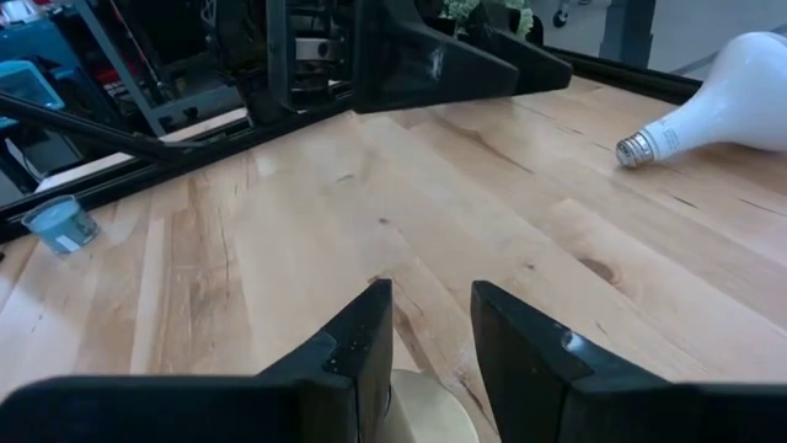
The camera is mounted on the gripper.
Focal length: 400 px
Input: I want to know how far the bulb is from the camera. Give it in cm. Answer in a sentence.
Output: The photo places the bulb at a depth of 28.6 cm.
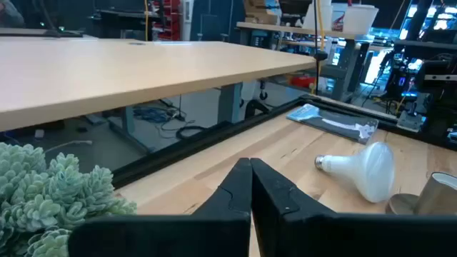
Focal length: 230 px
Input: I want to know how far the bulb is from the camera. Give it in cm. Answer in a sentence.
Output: The photo places the bulb at a depth of 34.2 cm.
